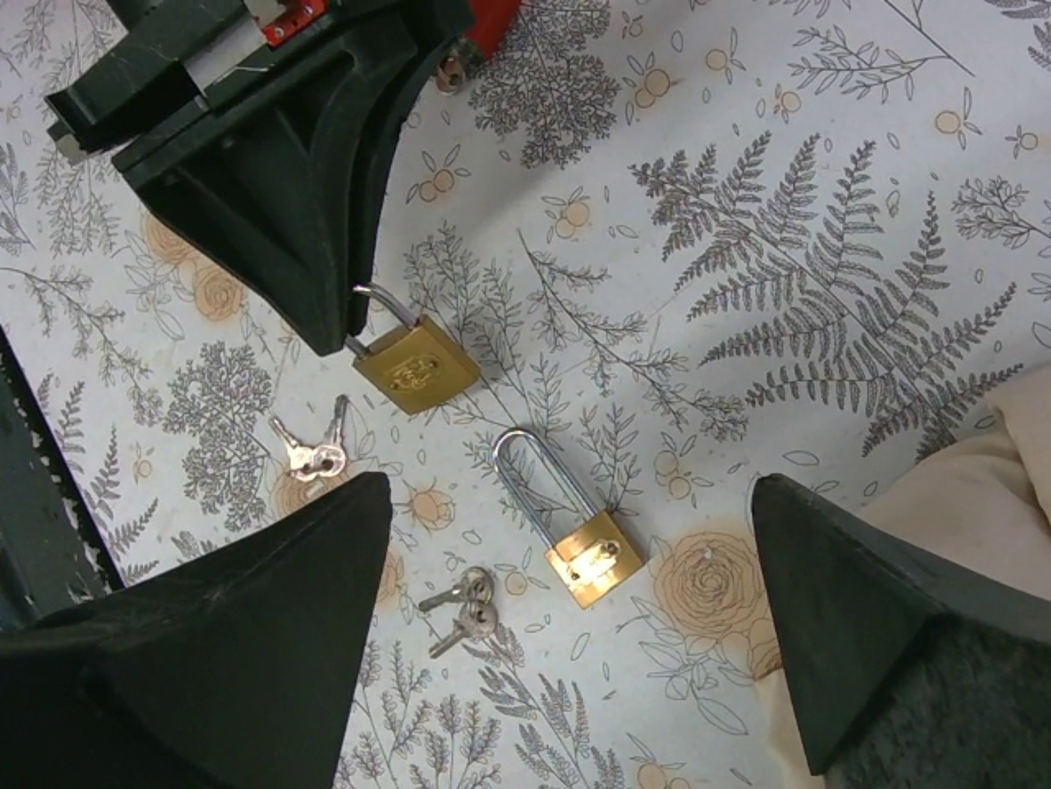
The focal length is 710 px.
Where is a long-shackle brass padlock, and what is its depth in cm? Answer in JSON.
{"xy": [595, 559], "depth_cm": 26.5}
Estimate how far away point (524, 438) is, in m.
0.284
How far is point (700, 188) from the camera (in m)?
0.275
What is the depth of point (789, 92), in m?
0.268
